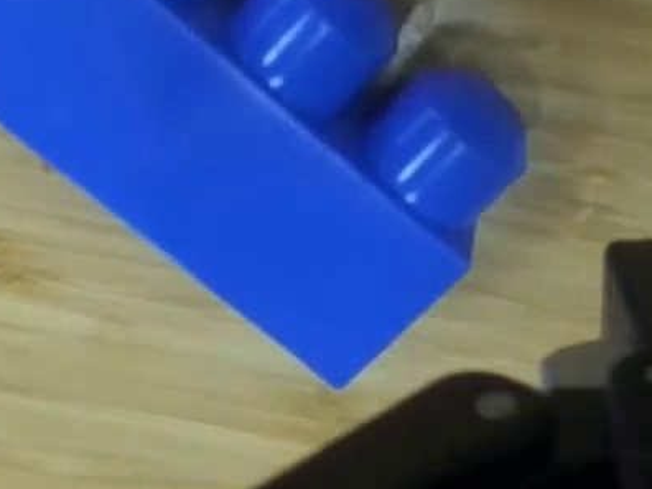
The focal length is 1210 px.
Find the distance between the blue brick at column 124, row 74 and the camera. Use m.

Around 0.21 meters.

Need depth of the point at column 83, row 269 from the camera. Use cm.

27 centimeters.

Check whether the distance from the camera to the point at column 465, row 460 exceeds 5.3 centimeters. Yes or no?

yes

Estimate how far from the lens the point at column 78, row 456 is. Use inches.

11 inches.

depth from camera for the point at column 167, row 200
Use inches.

Approximately 9 inches.

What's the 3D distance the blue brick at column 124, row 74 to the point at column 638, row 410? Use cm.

Straight line: 12 centimeters.

